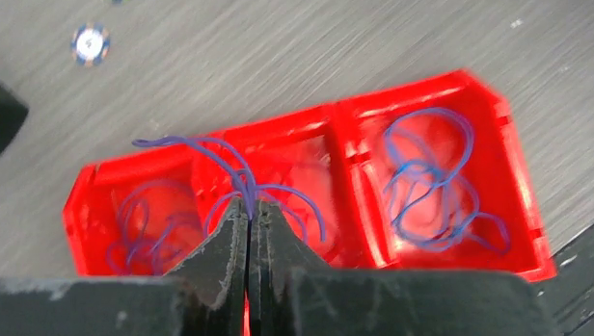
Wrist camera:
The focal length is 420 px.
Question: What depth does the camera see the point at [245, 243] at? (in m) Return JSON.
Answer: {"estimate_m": 0.099}

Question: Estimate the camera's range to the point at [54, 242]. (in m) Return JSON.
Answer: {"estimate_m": 0.398}

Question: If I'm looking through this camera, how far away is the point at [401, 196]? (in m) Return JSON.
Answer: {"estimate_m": 0.404}

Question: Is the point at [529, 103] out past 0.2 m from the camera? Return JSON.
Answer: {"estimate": true}

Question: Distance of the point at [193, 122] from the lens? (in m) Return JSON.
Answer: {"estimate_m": 0.406}

